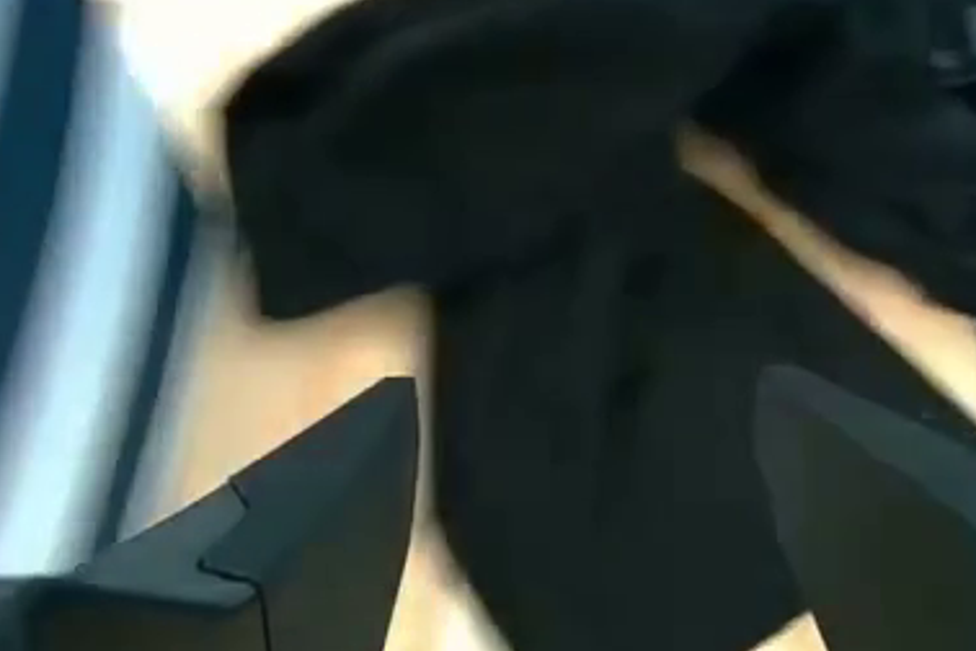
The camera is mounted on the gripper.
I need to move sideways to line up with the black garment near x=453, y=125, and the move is 3.8 cm left.
